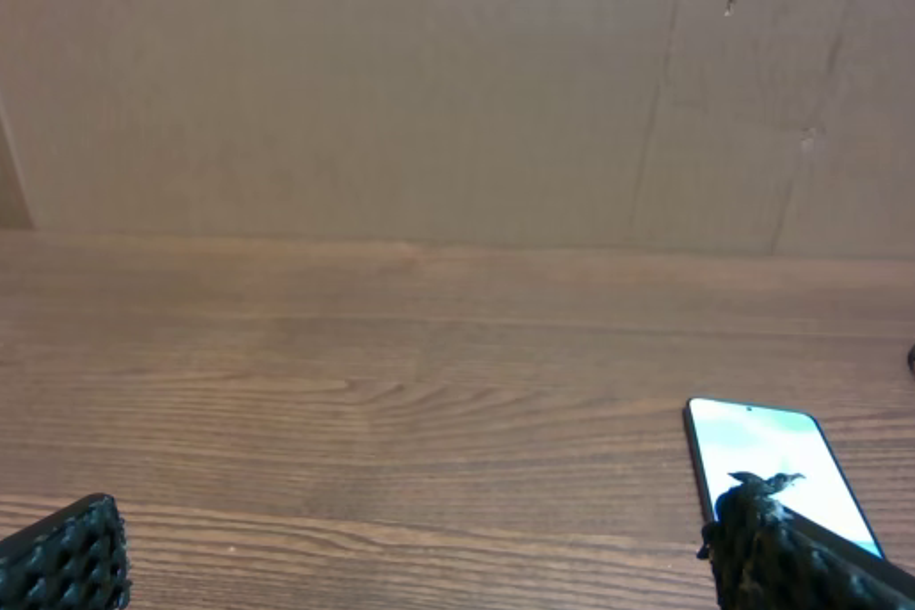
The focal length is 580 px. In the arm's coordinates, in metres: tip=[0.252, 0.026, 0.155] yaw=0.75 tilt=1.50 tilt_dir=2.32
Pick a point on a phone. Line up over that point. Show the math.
Phone: at (766, 441)
Where the gripper would land: below the image
Offset right in the image ≈ 0.220 m
Offset up in the image ≈ 0.193 m
Image right, in the arm's axes = (cos(yaw), sin(yaw)) = (cos(0.75), sin(0.75)) = (0.732, 0.682)
Image up, in the arm's axes = (-sin(yaw), cos(yaw)) = (-0.682, 0.732)
Move = offset right * image right + offset up * image up = 0.220 * (0.732, 0.682) + 0.193 * (-0.682, 0.732) = (0.029, 0.291) m
Target = tip + move = (0.252, 0.026) + (0.029, 0.291) = (0.281, 0.317) m
Distance to move = sqrt(0.029^2 + 0.291^2) = 0.292 m
Lined up before the move (within 0.02 m)? 0.292 >= 0.02, so no
